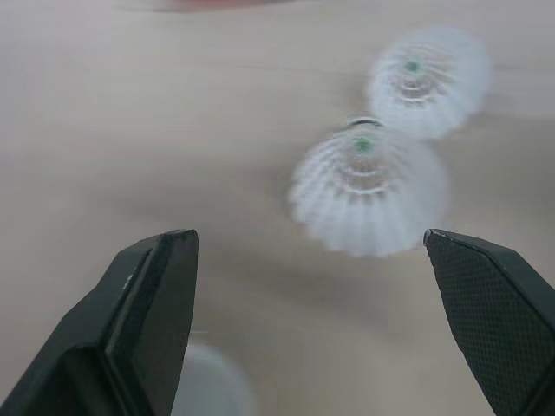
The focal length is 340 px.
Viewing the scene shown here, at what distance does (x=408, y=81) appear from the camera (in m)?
0.203

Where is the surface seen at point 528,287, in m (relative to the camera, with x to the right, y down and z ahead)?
(0.048, 0.015, 0.064)

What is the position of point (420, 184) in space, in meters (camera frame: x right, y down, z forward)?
(0.075, -0.013, 0.178)

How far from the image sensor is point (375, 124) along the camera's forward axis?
212 millimetres

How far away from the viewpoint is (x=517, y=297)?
0.207 feet

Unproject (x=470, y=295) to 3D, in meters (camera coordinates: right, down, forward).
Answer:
(0.045, 0.020, 0.079)

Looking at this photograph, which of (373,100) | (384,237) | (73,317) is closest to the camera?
(73,317)

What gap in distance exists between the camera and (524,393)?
6.1 cm

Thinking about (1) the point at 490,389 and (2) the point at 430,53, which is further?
(2) the point at 430,53

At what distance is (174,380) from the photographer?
72 millimetres

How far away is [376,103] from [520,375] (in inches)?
7.11

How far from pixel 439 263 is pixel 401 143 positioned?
0.114 meters

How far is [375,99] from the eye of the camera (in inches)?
8.45

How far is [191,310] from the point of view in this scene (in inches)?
3.49

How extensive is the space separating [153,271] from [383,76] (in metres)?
0.194

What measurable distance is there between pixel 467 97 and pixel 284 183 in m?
0.117

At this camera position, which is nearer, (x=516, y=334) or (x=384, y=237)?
(x=516, y=334)

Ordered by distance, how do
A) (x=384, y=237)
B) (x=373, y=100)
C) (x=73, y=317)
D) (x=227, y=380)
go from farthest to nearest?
(x=373, y=100) > (x=384, y=237) > (x=227, y=380) > (x=73, y=317)

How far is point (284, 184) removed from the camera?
190 mm

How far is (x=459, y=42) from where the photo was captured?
0.638 feet

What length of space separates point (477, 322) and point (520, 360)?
0.54 inches

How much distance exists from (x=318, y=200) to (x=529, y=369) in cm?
12.8
